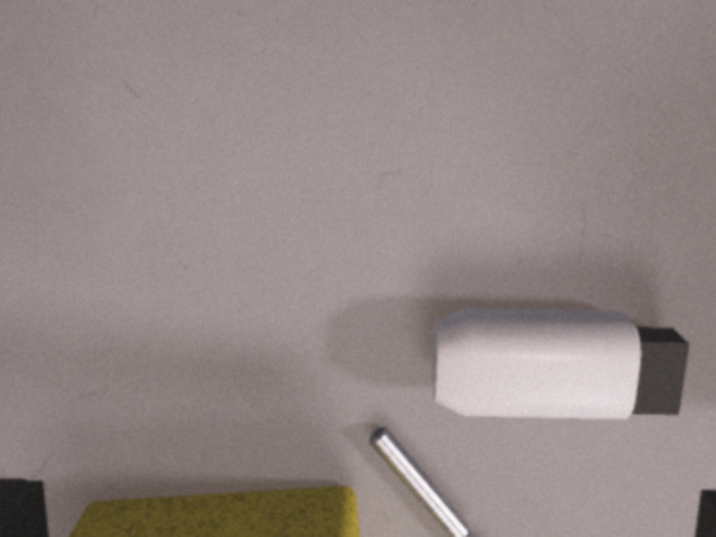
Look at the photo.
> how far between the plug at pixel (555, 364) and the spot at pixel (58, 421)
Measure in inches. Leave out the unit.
4
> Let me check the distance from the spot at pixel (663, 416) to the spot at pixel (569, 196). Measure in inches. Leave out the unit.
2
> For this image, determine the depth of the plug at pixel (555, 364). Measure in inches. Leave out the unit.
6
